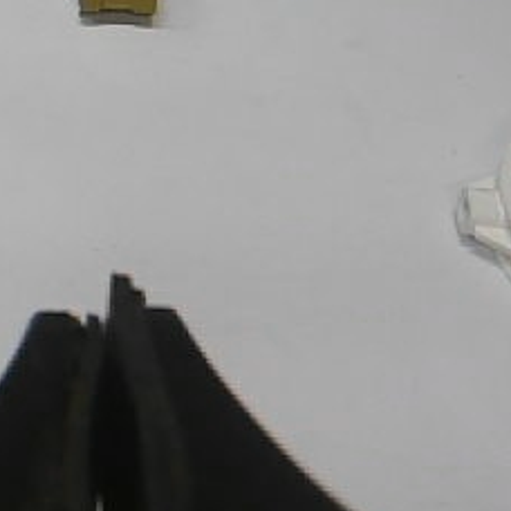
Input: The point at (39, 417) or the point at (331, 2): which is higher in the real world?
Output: The point at (39, 417)
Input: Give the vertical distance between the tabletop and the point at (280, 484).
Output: 23.6 cm
